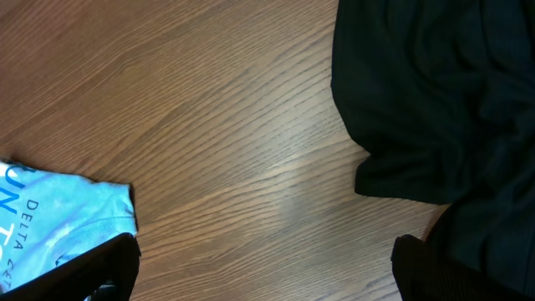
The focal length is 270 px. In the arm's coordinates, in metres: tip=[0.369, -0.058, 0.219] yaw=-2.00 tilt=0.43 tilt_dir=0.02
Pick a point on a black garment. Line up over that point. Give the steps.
Black garment: at (433, 62)
Spot straight below the gripper: (304, 171)
Offset right in the image ~ 0.129 m
Offset up in the image ~ 0.116 m
Image right, in the arm's axes = (cos(yaw), sin(yaw)) = (cos(-2.00), sin(-2.00)) = (-0.416, -0.909)
Image up, in the arm's axes = (-sin(yaw), cos(yaw)) = (0.909, -0.416)
Move = offset right * image right + offset up * image up = 0.129 * (-0.416, -0.909) + 0.116 * (0.909, -0.416) = (0.052, -0.166) m
Target = tip + move = (0.369, -0.058) + (0.052, -0.166) = (0.421, -0.224) m
Distance to move = sqrt(0.052**2 + (-0.166)**2) = 0.174 m
Lined up before the move (within 0.02 m)? 0.174 >= 0.02, so no
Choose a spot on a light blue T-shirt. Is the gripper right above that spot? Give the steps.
Light blue T-shirt: at (65, 212)
Spot straight below the gripper: (304, 171)
Offset right in the image ~ -0.346 m
Offset up in the image ~ -0.074 m
Image right, in the arm's axes = (cos(yaw), sin(yaw)) = (cos(-2.00), sin(-2.00)) = (-0.416, -0.909)
Image up, in the arm's axes = (-sin(yaw), cos(yaw)) = (0.909, -0.416)
Move = offset right * image right + offset up * image up = -0.346 * (-0.416, -0.909) + (-0.074) * (0.909, -0.416) = (0.077, 0.345) m
Target = tip + move = (0.369, -0.058) + (0.077, 0.345) = (0.446, 0.287) m
Distance to move = sqrt(0.077**2 + 0.345**2) = 0.353 m
Lined up (within 0.02 m)? 0.353 >= 0.02, so no
